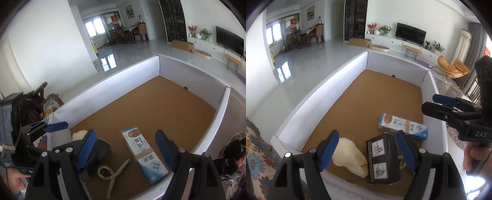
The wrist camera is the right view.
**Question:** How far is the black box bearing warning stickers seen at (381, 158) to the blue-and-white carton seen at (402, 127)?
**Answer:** Just about 10.8 centimetres.

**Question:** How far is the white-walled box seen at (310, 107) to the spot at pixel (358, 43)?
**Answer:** Just about 289.8 centimetres.

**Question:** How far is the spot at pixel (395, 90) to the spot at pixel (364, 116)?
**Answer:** Just about 18.5 centimetres.

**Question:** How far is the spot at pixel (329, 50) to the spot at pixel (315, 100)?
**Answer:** Just about 278.4 centimetres.

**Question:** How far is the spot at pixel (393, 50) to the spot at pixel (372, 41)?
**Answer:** Just about 74.9 centimetres.

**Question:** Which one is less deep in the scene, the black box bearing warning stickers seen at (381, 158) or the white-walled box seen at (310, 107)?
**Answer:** It looks like the black box bearing warning stickers is nearer.

